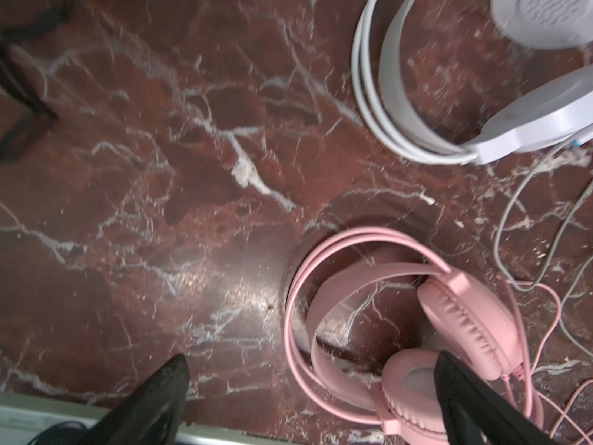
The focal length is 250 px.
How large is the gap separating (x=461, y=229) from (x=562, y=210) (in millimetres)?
157

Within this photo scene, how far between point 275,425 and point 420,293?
0.216 metres

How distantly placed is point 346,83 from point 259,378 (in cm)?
29.9

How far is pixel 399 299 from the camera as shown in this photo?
0.942 feet

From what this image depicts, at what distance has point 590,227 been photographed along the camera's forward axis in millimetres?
319

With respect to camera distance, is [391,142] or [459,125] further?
[459,125]

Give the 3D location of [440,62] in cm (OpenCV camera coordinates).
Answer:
(14.8, -15.3, 24.8)

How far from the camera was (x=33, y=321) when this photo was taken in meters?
0.230

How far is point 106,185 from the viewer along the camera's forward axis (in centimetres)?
22.1

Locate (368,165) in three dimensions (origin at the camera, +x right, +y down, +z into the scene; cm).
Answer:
(7.5, -5.5, 25.4)

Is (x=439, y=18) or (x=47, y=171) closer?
(x=47, y=171)

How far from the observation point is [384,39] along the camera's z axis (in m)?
0.235

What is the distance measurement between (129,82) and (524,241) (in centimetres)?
45.9

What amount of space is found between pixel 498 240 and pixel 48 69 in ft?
1.523

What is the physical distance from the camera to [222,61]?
21.9cm

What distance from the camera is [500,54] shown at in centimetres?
25.6

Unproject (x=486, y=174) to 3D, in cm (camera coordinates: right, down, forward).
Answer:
(22.3, -5.2, 27.9)

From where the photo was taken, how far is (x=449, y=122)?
260mm

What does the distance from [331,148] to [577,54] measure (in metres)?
0.316

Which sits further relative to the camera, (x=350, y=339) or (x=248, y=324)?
(x=350, y=339)

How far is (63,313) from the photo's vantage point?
0.764 feet
